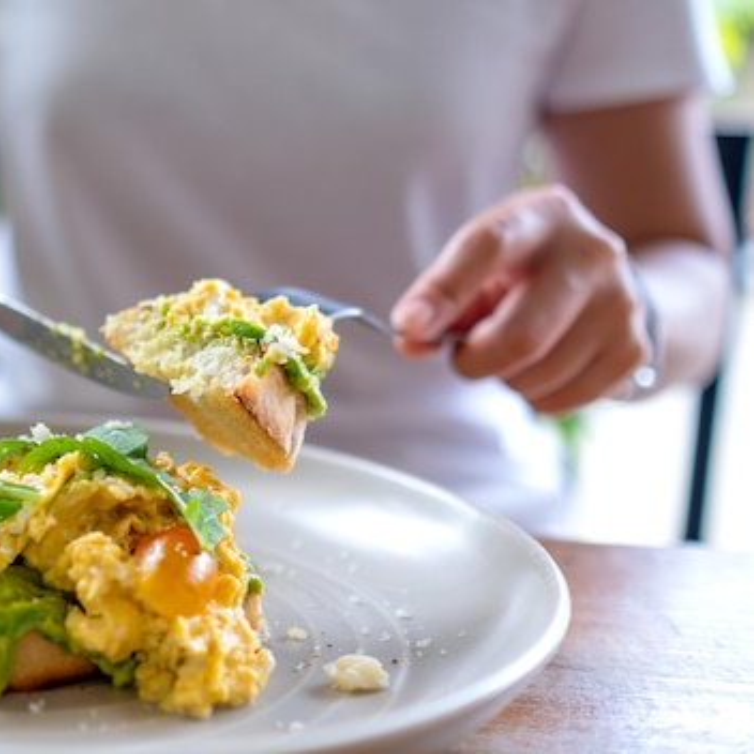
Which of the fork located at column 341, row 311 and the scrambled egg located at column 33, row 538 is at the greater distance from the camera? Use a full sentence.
In terms of distance to the camera, between the fork located at column 341, row 311 and the scrambled egg located at column 33, row 538 the larger belongs to the fork.
